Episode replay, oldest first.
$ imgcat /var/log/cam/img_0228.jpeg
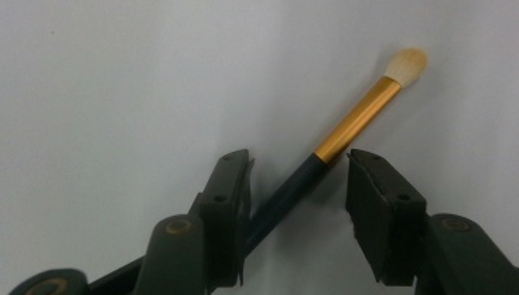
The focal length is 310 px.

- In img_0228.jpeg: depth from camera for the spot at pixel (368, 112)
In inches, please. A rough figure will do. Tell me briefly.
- 4 in, roughly.
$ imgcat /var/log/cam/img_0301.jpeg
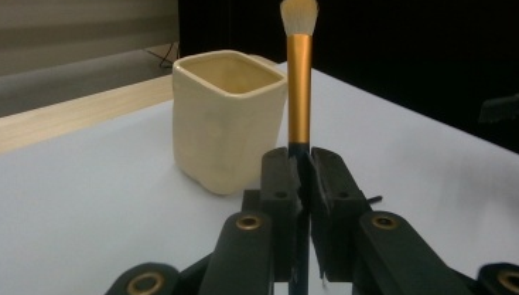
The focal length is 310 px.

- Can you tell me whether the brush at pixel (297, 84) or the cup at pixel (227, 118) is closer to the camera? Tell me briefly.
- Looks like the brush.
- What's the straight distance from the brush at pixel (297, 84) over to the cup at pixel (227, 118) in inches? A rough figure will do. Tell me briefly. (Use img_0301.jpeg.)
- ~6 in
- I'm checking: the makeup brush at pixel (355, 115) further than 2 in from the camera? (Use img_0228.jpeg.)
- Yes
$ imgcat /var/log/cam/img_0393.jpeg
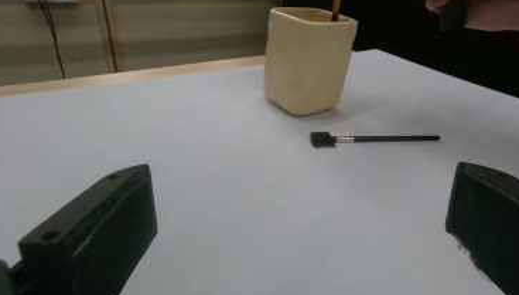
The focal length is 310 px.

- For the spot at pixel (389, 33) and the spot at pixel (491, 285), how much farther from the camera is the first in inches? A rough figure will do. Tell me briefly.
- It's 37 in farther away.
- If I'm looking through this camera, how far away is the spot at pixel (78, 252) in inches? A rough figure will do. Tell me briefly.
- I'd say 2 in.
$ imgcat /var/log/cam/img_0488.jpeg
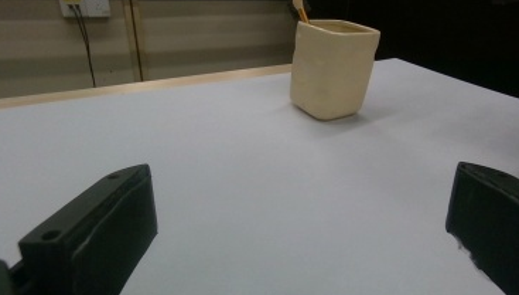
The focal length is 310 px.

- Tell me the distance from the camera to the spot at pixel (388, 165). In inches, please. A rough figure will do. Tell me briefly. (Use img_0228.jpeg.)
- Somewhere near 3 in.
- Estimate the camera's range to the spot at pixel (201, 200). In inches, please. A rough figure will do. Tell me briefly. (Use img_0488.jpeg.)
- Close to 10 in.
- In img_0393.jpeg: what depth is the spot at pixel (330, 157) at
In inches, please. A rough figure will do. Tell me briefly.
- 12 in.
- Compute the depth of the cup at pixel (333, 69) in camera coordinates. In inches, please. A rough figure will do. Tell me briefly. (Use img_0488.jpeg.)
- It's about 14 in away.
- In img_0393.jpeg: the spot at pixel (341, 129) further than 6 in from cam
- Yes
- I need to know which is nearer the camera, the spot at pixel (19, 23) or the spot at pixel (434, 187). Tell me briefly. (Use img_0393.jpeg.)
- Closer: the spot at pixel (434, 187)
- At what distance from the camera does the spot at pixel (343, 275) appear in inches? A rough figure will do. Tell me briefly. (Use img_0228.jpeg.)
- The camera is 4 in from the spot at pixel (343, 275).
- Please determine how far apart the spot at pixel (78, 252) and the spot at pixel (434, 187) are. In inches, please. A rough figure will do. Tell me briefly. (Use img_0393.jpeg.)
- Looks like 12 in.
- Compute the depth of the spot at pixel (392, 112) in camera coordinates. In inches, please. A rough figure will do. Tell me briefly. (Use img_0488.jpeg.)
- 17 in, roughly.
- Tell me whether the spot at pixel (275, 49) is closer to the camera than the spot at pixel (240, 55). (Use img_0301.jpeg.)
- No
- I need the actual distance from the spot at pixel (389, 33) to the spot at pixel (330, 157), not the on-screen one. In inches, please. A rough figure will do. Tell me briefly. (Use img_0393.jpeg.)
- Around 40 in, point to point.
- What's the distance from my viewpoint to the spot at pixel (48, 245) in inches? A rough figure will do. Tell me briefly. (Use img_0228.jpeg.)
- Somewhere near 4 in.
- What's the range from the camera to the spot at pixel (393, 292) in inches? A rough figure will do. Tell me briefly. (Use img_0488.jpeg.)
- 8 in from the camera.
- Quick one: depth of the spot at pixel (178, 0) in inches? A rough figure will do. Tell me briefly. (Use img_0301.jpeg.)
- Roughly 50 in from the viewpoint.
